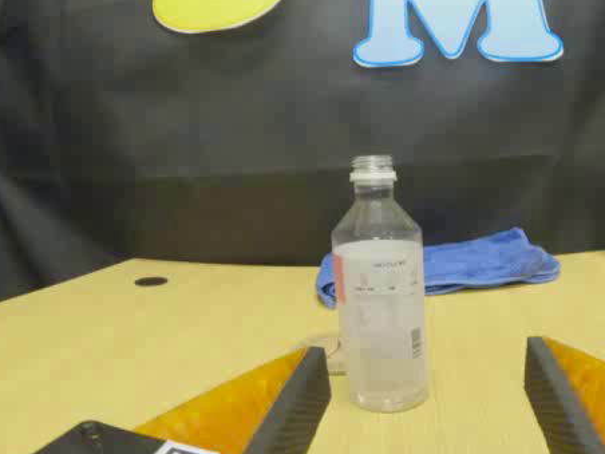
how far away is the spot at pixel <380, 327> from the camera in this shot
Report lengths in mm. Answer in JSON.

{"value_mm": 281}

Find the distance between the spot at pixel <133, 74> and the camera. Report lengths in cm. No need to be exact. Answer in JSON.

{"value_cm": 80}

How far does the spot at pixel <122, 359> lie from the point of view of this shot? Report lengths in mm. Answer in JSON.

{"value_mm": 416}

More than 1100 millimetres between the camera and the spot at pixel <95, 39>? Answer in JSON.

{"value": false}

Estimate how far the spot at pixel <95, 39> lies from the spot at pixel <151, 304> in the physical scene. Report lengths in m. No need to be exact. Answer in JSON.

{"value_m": 0.67}

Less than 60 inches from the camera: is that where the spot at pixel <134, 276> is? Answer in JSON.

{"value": true}

